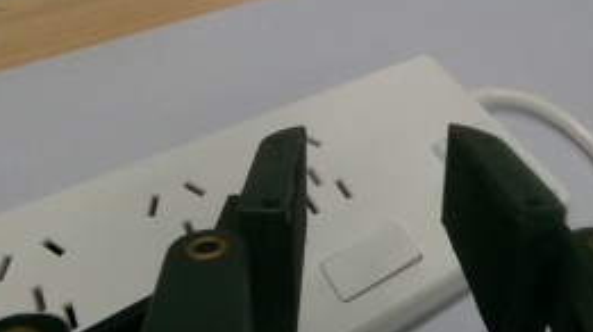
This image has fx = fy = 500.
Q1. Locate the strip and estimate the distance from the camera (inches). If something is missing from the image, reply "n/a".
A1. (94, 242), 5.8 inches

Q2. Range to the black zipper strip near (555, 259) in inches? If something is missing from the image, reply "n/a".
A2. n/a

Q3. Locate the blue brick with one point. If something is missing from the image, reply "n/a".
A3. n/a

